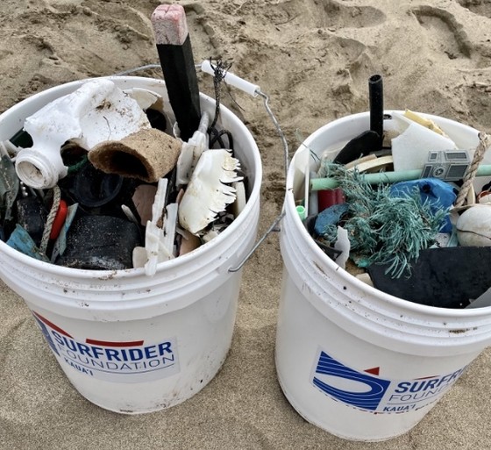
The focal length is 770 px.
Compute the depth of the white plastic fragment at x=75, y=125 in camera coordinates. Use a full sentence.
Measured from the camera, the white plastic fragment at x=75, y=125 is 92.5 centimeters away.
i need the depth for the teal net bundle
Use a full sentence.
The teal net bundle appears at a camera distance of 91.7 centimeters.
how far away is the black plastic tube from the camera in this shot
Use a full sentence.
Along the camera's viewing axis, the black plastic tube is 98.0 centimeters out.
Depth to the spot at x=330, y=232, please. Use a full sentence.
The z-distance from the camera to the spot at x=330, y=232 is 91.9 centimeters.
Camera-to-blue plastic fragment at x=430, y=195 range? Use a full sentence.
The distance from the camera to the blue plastic fragment at x=430, y=195 comes out to 95.1 centimeters.
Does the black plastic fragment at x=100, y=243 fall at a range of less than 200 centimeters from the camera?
Yes
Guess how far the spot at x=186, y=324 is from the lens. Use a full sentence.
Seen from the camera, the spot at x=186, y=324 lies at a depth of 94.5 centimeters.
